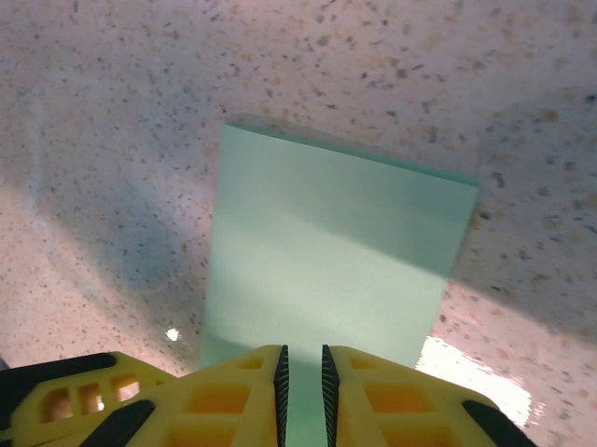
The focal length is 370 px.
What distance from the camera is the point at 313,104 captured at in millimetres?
126

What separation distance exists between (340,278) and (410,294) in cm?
2.5

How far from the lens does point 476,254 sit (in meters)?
0.109

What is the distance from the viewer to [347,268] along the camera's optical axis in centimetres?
13.1

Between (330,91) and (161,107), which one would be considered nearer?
(330,91)

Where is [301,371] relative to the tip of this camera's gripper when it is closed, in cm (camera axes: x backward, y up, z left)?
(-5.8, -2.5, 0.1)

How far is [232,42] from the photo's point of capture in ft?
0.450

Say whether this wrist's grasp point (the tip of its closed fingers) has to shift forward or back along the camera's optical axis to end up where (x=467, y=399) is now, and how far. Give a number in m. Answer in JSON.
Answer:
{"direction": "back", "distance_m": 0.031}

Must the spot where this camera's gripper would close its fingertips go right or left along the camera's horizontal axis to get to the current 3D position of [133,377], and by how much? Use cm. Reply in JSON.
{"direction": "left", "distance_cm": 6.9}

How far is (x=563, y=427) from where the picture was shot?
106mm

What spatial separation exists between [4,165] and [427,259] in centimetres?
28.5

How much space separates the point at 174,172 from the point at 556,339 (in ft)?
0.509

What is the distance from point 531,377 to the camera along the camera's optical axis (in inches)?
4.23

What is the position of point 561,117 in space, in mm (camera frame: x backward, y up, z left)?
(-92, 28, -66)

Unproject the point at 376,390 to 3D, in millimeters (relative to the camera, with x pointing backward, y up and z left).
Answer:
(-69, -31, -15)

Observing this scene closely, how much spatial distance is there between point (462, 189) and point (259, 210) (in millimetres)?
75

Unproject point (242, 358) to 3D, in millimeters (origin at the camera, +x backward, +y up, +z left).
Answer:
(-80, -29, 13)

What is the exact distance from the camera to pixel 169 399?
0.206 ft

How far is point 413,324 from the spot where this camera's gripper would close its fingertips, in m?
0.048

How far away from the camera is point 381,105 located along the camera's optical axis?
0.114m

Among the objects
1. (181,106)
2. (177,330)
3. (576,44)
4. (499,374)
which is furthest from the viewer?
(177,330)

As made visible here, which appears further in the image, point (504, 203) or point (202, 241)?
point (202, 241)

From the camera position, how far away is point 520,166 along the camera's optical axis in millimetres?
98

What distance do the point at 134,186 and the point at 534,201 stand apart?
0.170 meters

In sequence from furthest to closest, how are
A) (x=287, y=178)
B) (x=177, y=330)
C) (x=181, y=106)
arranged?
(x=177, y=330) → (x=181, y=106) → (x=287, y=178)

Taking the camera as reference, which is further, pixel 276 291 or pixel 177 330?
pixel 177 330
